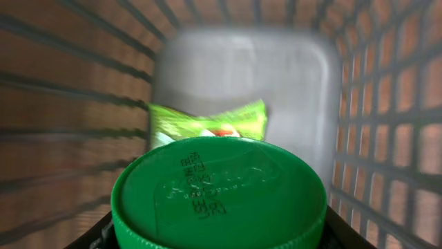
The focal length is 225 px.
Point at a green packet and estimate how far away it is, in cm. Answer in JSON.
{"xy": [208, 123], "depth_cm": 25.7}
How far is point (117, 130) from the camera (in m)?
0.248
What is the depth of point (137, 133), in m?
0.280
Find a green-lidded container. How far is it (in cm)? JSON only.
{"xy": [218, 190], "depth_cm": 6.8}
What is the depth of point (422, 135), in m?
0.128
